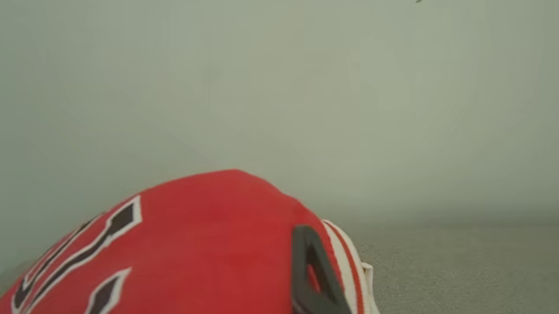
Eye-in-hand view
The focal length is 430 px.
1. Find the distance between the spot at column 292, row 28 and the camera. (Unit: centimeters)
36.6cm, roughly.
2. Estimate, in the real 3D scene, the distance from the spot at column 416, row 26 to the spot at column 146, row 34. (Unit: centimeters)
About 22.9cm, straight-line.
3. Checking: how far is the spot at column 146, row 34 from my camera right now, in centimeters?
34.3cm or so.
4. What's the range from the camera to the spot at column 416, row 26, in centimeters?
Maybe 38.7cm.
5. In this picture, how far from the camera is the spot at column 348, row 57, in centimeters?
Roughly 39.0cm.
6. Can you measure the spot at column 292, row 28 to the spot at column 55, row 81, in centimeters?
roughly 19.1cm
